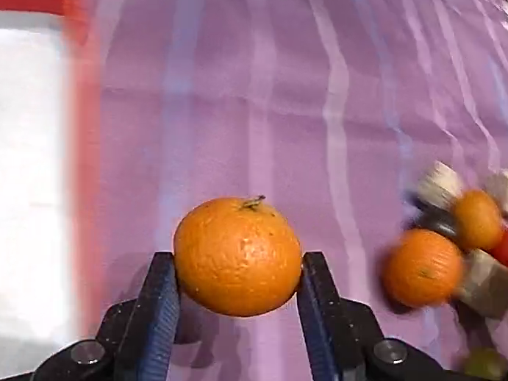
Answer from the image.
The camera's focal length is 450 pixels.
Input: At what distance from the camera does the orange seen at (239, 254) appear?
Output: 4.1 inches.
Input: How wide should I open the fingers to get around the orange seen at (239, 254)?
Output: 1.3 inches.
